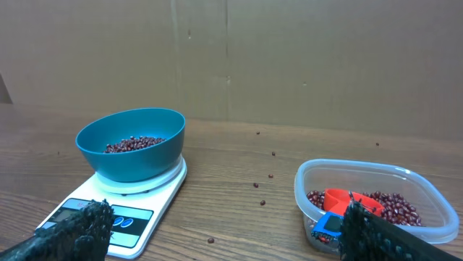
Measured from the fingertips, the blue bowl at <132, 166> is 10.4 inches away.
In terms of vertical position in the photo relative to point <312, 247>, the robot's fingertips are further up.
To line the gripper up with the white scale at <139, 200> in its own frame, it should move 5.2 inches to the left and 6.4 inches down.
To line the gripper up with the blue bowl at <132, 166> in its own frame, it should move 5.3 inches to the left and 4.3 inches down.
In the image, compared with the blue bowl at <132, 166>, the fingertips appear lower.
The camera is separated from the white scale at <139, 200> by 13.3 inches.
